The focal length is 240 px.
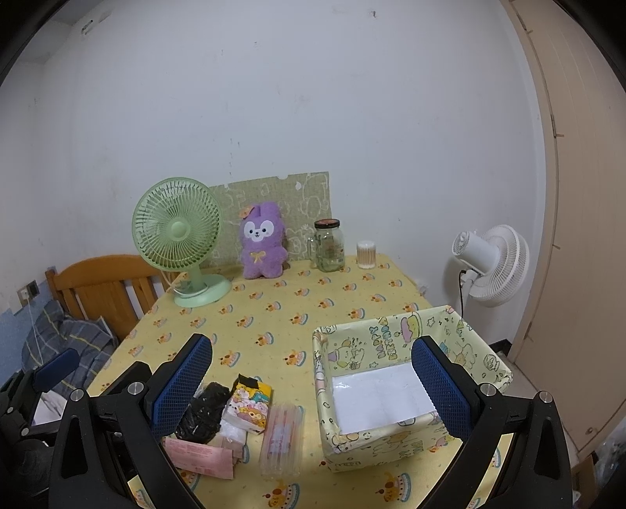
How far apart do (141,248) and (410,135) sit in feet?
2.710

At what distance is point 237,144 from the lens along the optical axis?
2.105 ft

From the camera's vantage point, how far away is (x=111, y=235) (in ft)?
2.302

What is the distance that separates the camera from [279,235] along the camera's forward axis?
677 millimetres

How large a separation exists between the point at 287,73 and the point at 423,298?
0.747m

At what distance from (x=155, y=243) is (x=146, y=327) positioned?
0.688ft

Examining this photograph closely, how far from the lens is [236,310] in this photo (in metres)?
0.534

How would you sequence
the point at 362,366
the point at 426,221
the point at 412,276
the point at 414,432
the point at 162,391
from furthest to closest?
the point at 412,276
the point at 426,221
the point at 362,366
the point at 414,432
the point at 162,391

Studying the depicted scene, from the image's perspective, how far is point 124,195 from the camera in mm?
656

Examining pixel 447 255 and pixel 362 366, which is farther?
pixel 447 255

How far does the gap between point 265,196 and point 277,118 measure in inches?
9.88

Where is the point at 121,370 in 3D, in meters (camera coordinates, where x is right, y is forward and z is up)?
(-0.375, 0.334, -0.200)

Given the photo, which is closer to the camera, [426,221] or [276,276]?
[276,276]

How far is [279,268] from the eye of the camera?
68.5 cm

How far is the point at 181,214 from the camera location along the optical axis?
453 mm

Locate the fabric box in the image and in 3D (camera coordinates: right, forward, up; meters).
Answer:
(390, 434), at (0.061, 0.147, -0.128)

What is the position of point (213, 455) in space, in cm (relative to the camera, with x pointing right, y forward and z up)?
(-11.0, 19.5, -21.0)

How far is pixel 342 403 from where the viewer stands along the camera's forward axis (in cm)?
27.3
